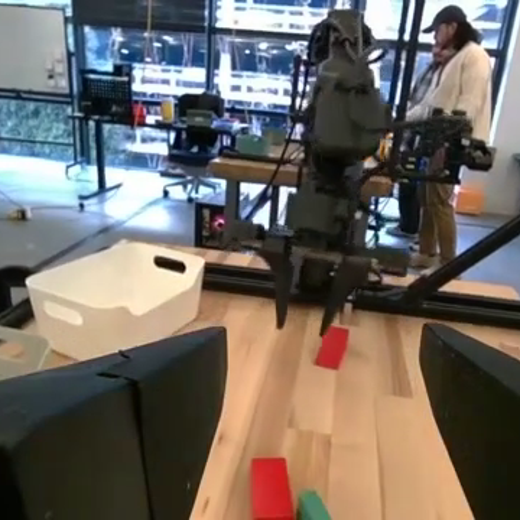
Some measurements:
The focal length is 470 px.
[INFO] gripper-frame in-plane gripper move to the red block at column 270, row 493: left 19 millimeters; down 237 millimeters
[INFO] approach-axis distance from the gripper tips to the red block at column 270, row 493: 185 millimeters
